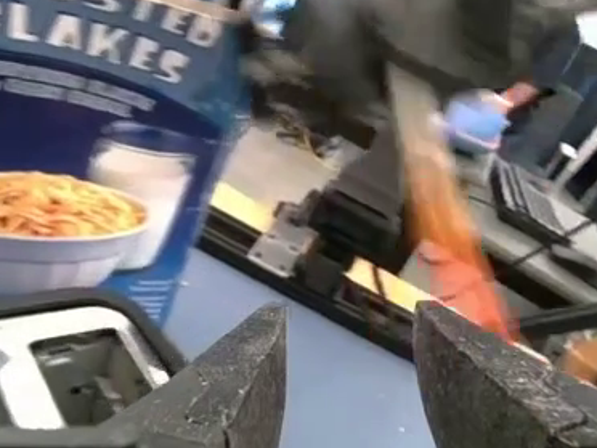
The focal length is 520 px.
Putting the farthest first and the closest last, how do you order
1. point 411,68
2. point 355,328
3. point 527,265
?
point 527,265 > point 355,328 > point 411,68

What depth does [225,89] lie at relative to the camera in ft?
1.083

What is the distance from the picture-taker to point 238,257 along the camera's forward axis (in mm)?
597

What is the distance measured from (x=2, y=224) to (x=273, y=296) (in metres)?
0.332

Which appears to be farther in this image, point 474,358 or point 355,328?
point 355,328

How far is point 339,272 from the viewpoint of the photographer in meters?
0.596

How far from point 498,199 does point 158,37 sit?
2.919 feet

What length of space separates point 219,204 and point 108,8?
0.432 meters

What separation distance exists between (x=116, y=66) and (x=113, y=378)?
173 mm

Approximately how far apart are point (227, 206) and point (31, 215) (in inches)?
15.75

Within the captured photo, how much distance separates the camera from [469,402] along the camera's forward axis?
0.076m

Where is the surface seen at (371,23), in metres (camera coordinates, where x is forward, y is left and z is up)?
(0.243, -0.034, 0.093)

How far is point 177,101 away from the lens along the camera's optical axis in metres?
0.318

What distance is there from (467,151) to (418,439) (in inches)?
23.49

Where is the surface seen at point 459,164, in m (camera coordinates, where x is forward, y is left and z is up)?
(0.901, -0.280, 0.102)

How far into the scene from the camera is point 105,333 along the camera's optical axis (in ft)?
0.651

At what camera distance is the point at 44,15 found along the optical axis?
25.8 cm

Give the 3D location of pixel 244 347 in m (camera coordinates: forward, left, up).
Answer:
(0.082, 0.009, -0.020)

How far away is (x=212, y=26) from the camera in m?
0.304

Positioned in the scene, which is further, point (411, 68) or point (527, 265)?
point (527, 265)

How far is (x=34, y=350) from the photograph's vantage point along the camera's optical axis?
17.9 cm

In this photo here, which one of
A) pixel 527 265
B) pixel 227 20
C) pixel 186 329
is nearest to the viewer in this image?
pixel 227 20

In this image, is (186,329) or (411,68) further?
(186,329)
